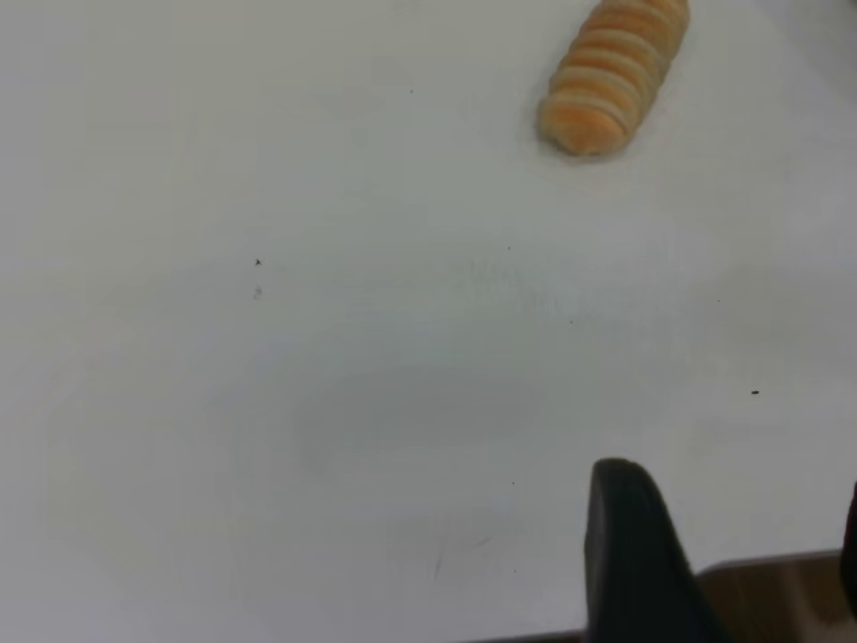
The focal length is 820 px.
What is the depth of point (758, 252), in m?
0.496
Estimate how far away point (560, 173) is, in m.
0.528
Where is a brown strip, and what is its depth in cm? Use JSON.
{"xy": [792, 596], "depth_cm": 40.4}
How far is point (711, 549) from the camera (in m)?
0.414
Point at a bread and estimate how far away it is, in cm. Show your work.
Pixel: (615, 74)
Endpoints: (569, 47), (658, 93)
Size in the image = sqrt((658 - 569)**2 + (93 - 47)**2) = 100 px
Physical size ~ 6.5 cm
Distance from the camera = focal length * physical size / size in the image = 820 * 6.5 / 100 = 53.3 cm
